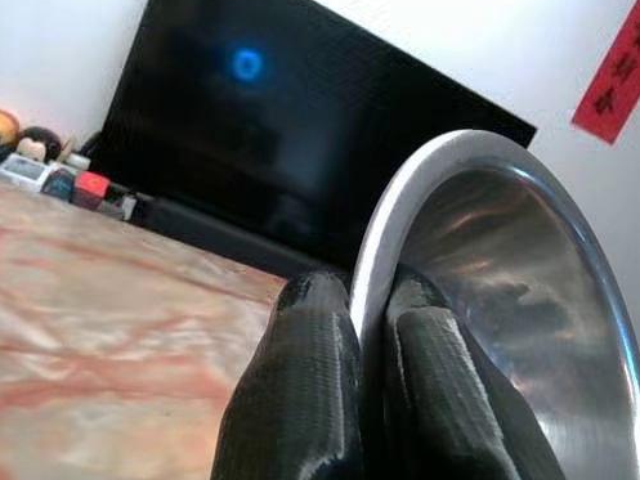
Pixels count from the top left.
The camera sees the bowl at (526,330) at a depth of 17 centimeters.
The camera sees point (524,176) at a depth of 14 centimeters.
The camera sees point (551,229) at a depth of 16 centimeters.
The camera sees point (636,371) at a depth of 17 centimeters.
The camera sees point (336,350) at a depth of 7 centimeters.
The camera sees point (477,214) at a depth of 15 centimeters.
